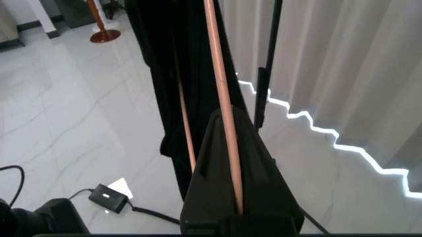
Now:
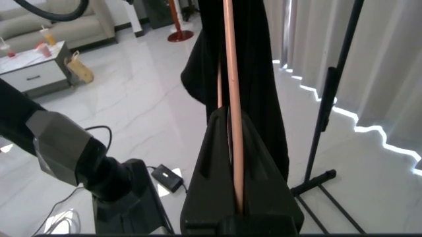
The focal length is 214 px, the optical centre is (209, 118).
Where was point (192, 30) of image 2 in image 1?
[119, 29]
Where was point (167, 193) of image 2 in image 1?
[111, 216]
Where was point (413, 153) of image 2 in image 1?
[333, 131]
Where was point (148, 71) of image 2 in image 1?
[70, 78]
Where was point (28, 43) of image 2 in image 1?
out of view
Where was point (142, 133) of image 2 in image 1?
[72, 152]
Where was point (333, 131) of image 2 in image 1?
[271, 120]
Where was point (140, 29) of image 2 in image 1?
[54, 28]
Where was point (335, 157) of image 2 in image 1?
[274, 145]
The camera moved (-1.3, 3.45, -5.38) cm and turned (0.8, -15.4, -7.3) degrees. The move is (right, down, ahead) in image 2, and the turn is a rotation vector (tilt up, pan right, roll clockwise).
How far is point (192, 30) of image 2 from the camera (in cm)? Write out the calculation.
In image 1: (119, 29)
Lens distortion: small
Without the rotation = (119, 29) rotated by (-0.8, 15.4, 7.3) degrees = (192, 32)
Parallax in y = 32 - 30 = 2 px, too small to triangulate
Depth: about 288.6 cm
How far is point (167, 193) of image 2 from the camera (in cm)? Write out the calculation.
In image 1: (111, 216)
Lens distortion: small
Without the rotation = (111, 216) rotated by (-0.8, 15.4, 7.3) degrees = (163, 202)
Parallax in y = 202 - 193 = 9 px, too small to triangulate
Depth: about 121.6 cm
